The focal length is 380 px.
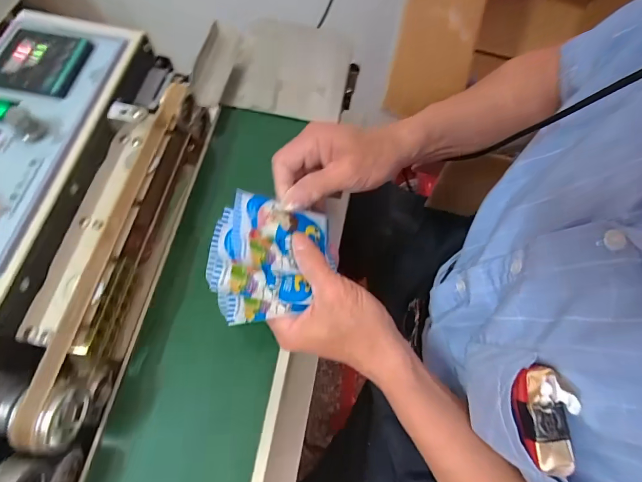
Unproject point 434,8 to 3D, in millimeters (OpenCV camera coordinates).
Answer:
(135, -278, 454)

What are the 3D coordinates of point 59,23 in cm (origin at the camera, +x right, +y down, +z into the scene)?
(-26.8, -22.3, 38.8)

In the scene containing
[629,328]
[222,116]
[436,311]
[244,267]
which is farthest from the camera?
[222,116]

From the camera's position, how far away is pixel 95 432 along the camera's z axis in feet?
1.11

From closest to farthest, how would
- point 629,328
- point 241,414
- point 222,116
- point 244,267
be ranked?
point 629,328
point 244,267
point 222,116
point 241,414

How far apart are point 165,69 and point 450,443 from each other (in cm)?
46.4

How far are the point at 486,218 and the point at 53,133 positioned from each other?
40.2cm

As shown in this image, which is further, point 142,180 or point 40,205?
point 142,180

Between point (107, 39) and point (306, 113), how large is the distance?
0.26m

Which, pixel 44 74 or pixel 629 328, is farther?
pixel 44 74

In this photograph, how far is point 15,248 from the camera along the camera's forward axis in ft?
0.95

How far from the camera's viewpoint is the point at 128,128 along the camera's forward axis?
372 mm

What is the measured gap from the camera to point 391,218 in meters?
0.66

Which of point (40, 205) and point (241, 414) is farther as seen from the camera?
point (241, 414)

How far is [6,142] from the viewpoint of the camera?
32.4cm

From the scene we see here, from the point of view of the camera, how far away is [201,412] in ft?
1.73

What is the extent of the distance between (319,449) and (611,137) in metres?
1.09

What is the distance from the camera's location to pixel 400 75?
0.46 m

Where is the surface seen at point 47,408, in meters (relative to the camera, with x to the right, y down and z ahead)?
(-0.203, 0.124, 0.281)

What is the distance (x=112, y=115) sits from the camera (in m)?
0.35

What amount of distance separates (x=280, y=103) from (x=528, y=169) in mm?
343

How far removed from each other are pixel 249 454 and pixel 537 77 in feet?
1.92

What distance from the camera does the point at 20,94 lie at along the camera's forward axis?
0.35m
